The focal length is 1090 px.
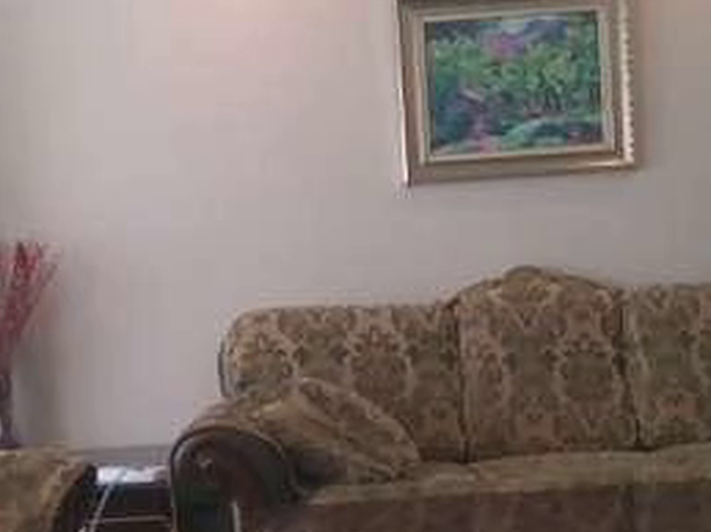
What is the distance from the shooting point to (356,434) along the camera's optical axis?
2.915 metres

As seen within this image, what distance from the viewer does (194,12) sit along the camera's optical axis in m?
3.701

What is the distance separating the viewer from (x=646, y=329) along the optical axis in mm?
3440

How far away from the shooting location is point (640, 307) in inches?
136.76

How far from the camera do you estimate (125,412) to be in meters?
3.645

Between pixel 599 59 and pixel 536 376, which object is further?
pixel 599 59

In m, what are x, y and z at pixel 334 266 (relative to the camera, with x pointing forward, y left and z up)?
(3.695, 0.075, -0.005)

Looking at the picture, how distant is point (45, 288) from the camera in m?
3.646

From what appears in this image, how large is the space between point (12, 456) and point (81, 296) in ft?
4.523

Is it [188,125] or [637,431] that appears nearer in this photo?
[637,431]

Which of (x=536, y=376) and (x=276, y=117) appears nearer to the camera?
(x=536, y=376)

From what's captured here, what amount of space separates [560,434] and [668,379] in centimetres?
36.8

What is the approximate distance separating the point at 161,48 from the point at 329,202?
0.772 m

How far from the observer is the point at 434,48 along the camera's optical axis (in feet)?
12.227

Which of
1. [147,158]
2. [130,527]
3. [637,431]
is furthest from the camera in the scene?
[147,158]

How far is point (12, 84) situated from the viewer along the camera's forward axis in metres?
3.664

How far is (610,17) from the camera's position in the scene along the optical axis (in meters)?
3.749

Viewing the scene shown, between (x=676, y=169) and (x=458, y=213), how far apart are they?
0.738 metres

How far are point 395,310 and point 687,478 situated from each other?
3.647 feet

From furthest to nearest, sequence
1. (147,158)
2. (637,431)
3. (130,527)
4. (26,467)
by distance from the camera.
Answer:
(147,158)
(637,431)
(130,527)
(26,467)

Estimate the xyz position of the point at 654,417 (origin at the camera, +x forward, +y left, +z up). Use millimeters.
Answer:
(3372, -907, -468)

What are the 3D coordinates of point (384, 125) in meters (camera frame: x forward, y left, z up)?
(3.718, -0.090, 0.466)

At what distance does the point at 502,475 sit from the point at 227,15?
1.796 metres
